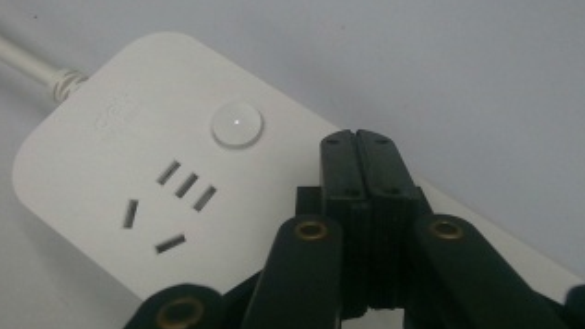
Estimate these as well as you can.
**Looking at the round button located at (237, 124), how wide is it in m? Reply in plain English.**
Maybe 0.015 m.

**need distance the power strip located at (150, 185) to the round button located at (237, 124)
Use m. Reply in plain English.**
approx 0.028 m

**the depth at the power strip located at (150, 185) in m? Reply in plain English.**
About 0.107 m.

